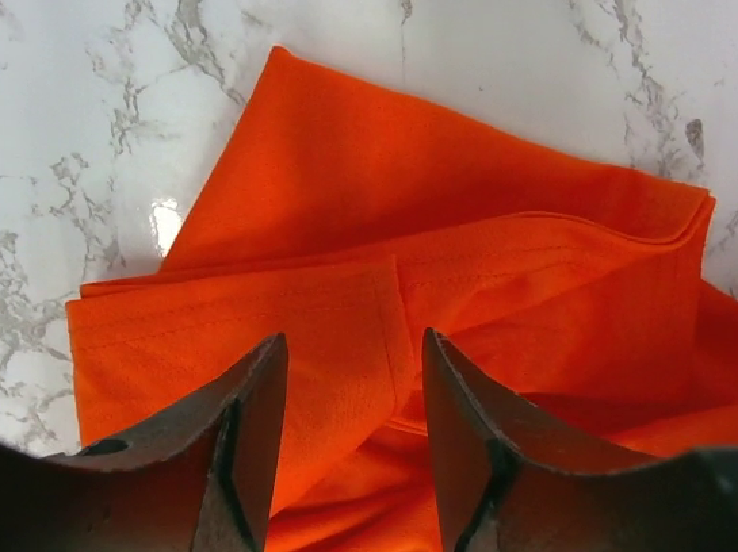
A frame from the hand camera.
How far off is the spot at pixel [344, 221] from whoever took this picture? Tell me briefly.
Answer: The spot at pixel [344, 221] sits about 18.5 cm away.
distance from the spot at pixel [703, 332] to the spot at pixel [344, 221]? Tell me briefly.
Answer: Around 15.0 cm.
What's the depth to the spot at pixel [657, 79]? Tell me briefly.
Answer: 19.7 cm from the camera.
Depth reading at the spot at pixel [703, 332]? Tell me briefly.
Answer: About 21.2 cm from the camera.
